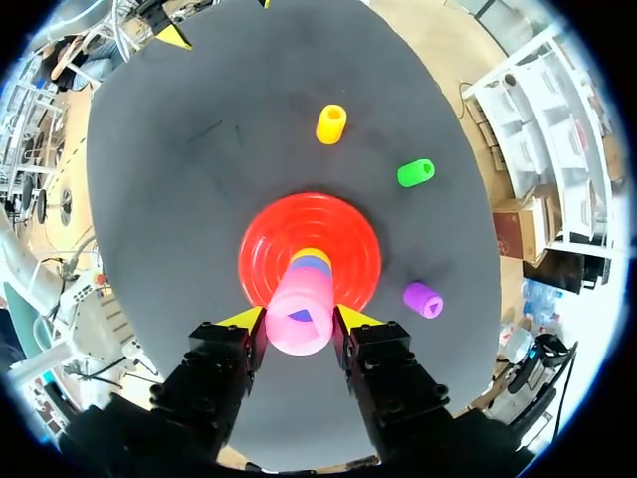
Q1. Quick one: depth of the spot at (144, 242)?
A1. 25.3cm

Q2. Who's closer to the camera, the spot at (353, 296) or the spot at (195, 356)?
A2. The spot at (195, 356)

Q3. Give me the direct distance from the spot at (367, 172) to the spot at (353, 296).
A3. 15.1cm

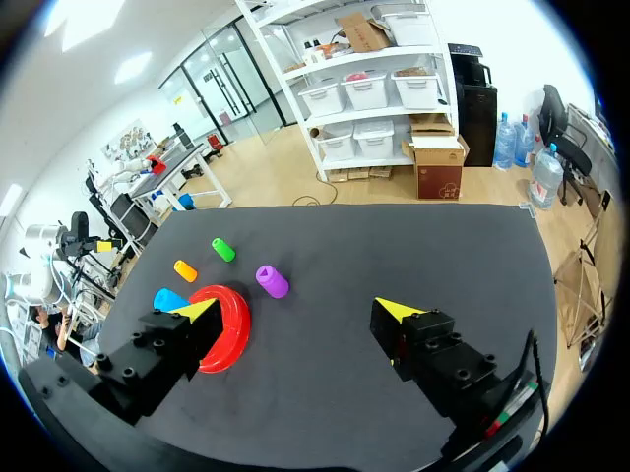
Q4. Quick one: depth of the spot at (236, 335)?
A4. 28.2cm

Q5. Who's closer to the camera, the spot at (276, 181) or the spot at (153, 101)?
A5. The spot at (276, 181)

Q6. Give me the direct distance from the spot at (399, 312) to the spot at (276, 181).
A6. 218.1cm

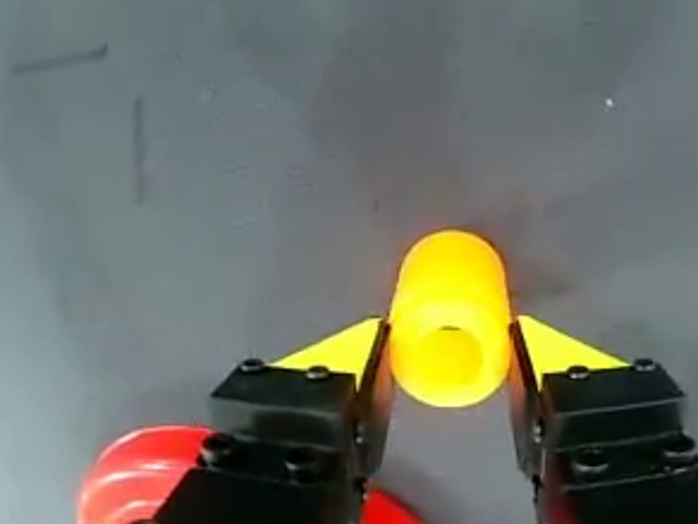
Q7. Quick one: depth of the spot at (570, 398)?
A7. 8.0cm

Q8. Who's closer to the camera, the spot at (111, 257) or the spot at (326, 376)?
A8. The spot at (326, 376)

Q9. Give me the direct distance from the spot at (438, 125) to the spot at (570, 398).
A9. 8.8cm

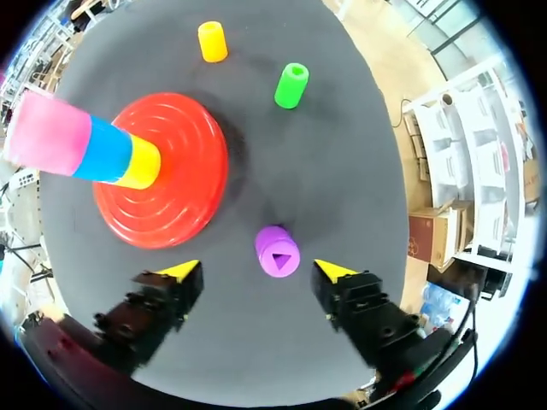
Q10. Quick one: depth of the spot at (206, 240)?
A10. 18.0cm

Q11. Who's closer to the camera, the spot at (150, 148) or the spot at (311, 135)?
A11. The spot at (150, 148)

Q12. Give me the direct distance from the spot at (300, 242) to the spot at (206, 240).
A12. 9.9cm

